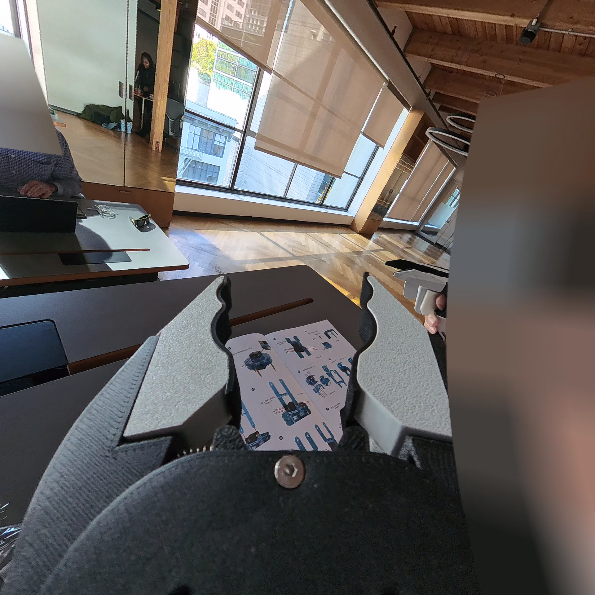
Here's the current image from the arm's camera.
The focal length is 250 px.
farther from camera (the spot at x=125, y=241 vs the spot at x=210, y=360): The spot at x=125, y=241
distance between the spot at x=219, y=167 and the spot at x=441, y=24: 3.8 m
the spot at x=125, y=241 to the spot at x=504, y=10 dist: 4.1 m
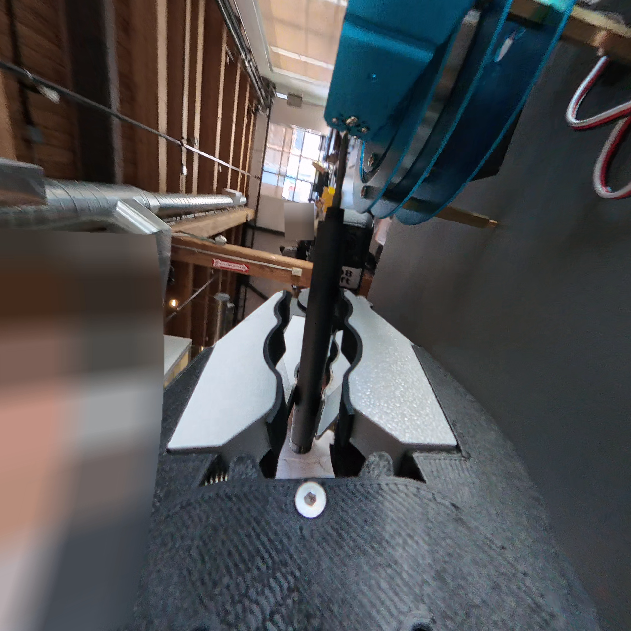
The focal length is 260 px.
farther from camera (the spot at x=354, y=287 vs the spot at x=341, y=431): The spot at x=354, y=287
distance between the spot at x=491, y=211 and the spot at x=310, y=7: 7.4 m
the spot at x=180, y=241 to the spot at x=341, y=431 dist: 3.6 m
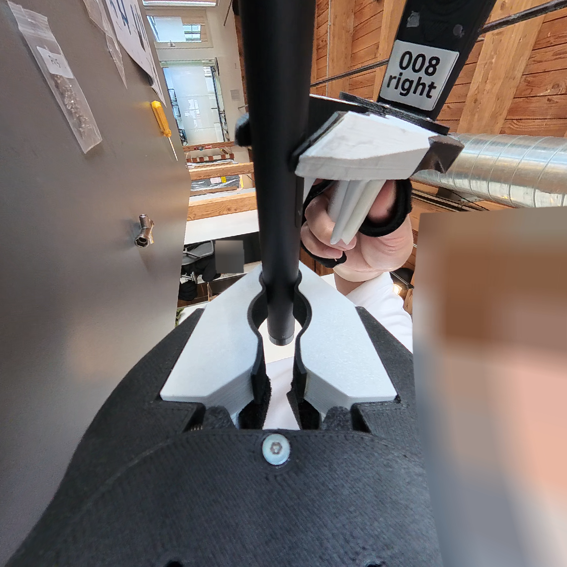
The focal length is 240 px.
farther from camera (the spot at x=461, y=144 vs the spot at x=72, y=55): The spot at x=72, y=55
distance between the spot at x=470, y=69 and the spot at x=461, y=144: 2.9 m
the spot at x=72, y=55 to the spot at x=40, y=441 dist: 0.2 m
